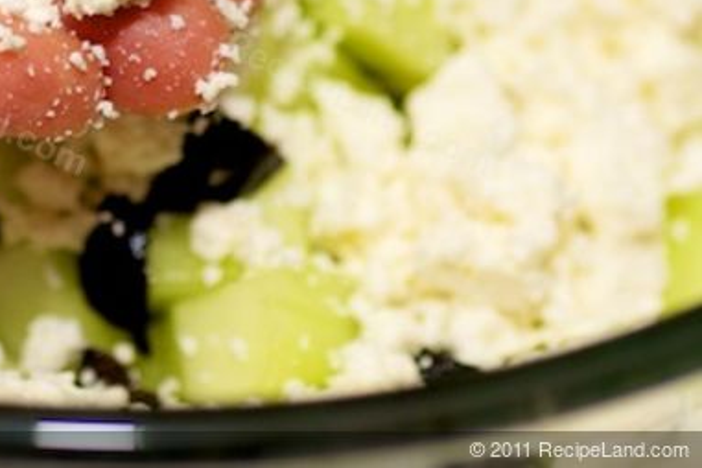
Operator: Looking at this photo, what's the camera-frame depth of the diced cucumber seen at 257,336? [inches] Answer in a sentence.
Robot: Relative to the camera, the diced cucumber seen at 257,336 sits at a depth of 11.3in.
